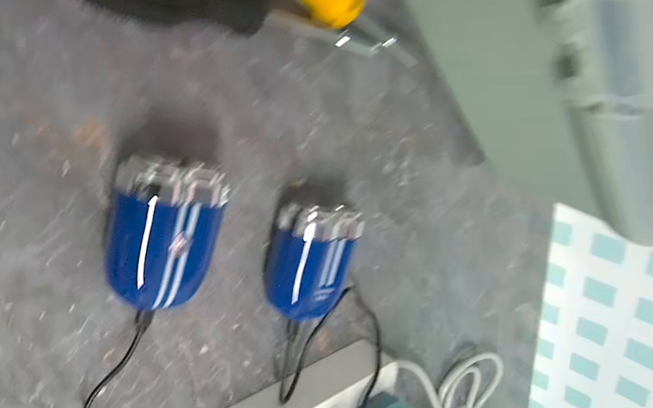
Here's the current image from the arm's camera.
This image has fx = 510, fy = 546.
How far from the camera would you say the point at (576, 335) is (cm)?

around 76.5 cm

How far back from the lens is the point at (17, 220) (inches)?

around 7.7 in

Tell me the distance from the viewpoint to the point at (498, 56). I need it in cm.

around 29.4 cm

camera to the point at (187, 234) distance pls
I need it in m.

around 0.225 m

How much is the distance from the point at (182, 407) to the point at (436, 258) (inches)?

around 10.1 in

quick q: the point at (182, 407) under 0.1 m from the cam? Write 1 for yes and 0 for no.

0

